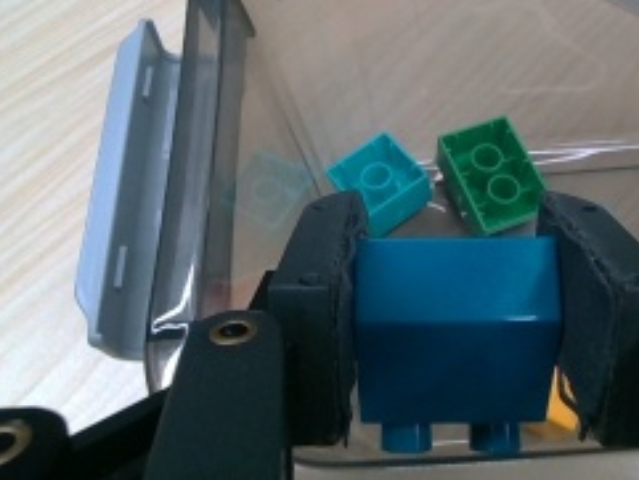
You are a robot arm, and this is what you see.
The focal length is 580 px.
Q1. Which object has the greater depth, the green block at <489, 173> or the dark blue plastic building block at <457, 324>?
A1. the green block

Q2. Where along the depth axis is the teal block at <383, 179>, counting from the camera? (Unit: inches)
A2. 9.5 inches

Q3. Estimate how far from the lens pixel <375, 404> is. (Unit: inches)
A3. 3.8 inches

